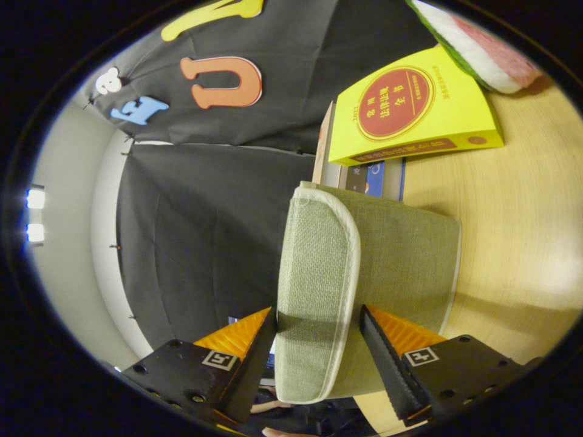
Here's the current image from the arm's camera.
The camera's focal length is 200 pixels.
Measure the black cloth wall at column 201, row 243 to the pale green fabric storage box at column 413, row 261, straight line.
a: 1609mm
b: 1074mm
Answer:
b
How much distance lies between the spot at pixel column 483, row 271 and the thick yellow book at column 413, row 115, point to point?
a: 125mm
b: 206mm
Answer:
b
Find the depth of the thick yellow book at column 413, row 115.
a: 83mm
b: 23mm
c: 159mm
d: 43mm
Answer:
c
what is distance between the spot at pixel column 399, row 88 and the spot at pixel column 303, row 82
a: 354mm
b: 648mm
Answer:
a
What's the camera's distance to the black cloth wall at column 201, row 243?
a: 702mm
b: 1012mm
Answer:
b
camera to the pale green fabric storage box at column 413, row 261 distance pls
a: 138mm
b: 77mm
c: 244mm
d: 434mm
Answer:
a
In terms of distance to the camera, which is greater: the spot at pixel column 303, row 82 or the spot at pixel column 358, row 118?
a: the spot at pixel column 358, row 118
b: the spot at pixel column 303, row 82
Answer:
b
